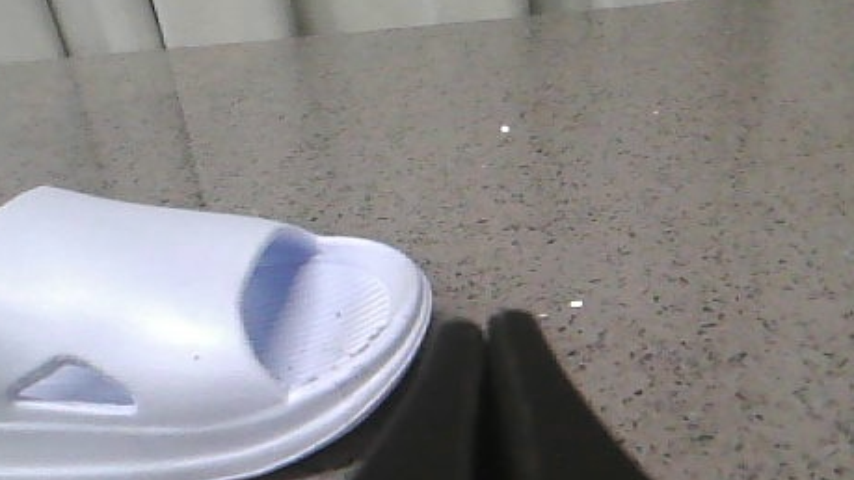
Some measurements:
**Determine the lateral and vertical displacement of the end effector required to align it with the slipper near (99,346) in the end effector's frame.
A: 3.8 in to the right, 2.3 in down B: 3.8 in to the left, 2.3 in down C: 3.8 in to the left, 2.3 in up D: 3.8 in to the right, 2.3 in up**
B

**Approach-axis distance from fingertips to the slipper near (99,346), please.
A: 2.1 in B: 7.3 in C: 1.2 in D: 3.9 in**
D

